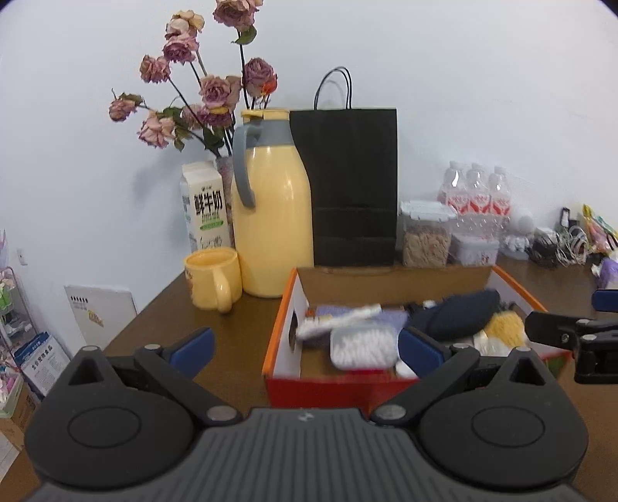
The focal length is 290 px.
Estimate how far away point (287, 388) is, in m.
0.22
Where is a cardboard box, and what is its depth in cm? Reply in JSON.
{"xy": [292, 361], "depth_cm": 30.1}
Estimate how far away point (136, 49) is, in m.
0.56
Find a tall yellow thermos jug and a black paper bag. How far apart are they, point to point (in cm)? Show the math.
Tall yellow thermos jug: pixel (271, 192), depth ≈ 43.4 cm
Black paper bag: pixel (346, 148), depth ≈ 53.4 cm
Gap across the image ≈ 17.4 cm
Depth gap = 53.4 − 43.4 = 10.0 cm
Distance = √(gap across the image² + depth gap²) = √(17.4² + 10.0²) = 20.1 cm
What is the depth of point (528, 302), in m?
0.30
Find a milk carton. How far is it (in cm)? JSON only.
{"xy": [200, 182], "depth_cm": 51.7}
